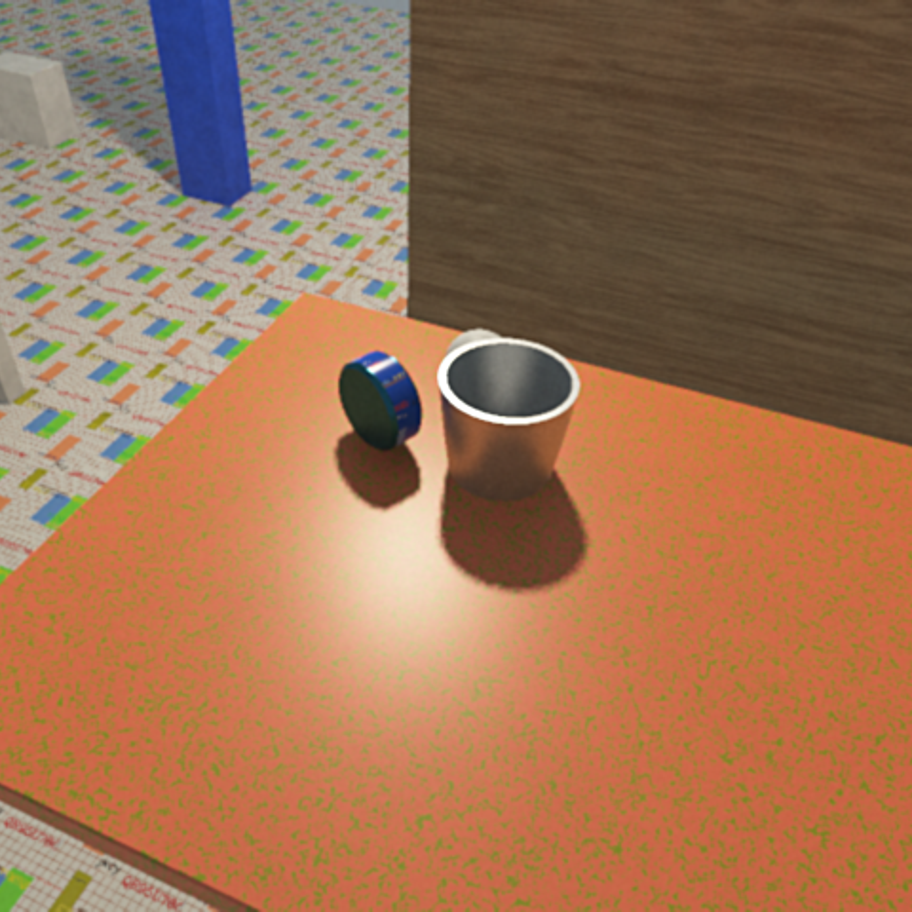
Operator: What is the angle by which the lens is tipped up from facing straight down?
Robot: About 48 deg.
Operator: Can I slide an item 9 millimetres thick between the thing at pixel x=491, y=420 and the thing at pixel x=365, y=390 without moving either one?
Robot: Yep.
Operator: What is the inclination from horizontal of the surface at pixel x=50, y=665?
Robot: About 0 deg.
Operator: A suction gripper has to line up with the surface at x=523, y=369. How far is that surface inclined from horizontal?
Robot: About 84 deg.
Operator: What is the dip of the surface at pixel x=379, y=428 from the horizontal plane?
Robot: About 90 deg.
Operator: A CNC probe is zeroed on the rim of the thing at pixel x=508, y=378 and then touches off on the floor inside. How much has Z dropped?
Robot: About 92 millimetres.
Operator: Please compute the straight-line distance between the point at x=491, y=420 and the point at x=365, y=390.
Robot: About 129 millimetres.
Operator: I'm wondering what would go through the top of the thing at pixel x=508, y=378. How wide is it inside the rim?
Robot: About 105 millimetres.
